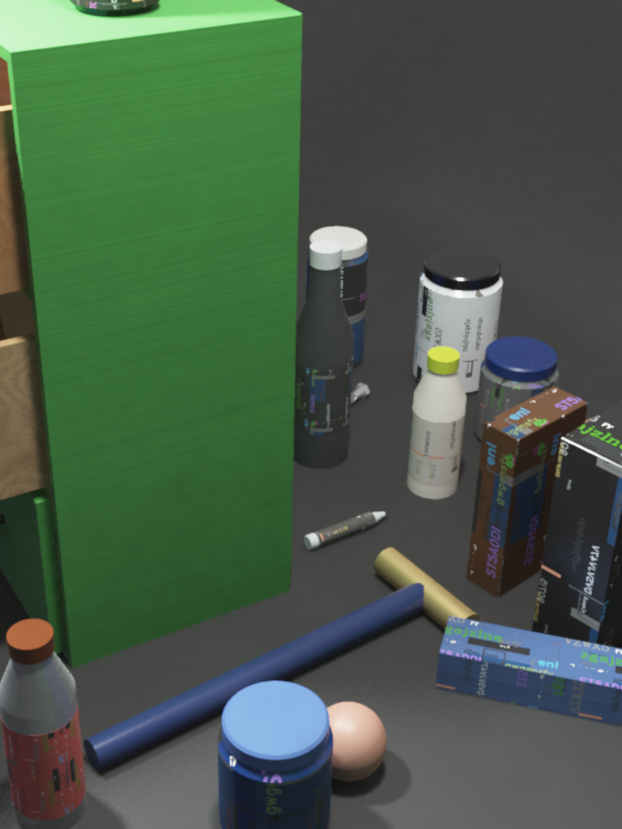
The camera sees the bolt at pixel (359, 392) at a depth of 139.8 cm.
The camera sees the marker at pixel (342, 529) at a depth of 118.4 cm.
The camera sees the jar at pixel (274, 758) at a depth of 82.9 cm.
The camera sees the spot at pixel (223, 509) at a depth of 104.0 cm.
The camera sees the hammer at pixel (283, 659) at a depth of 101.8 cm.
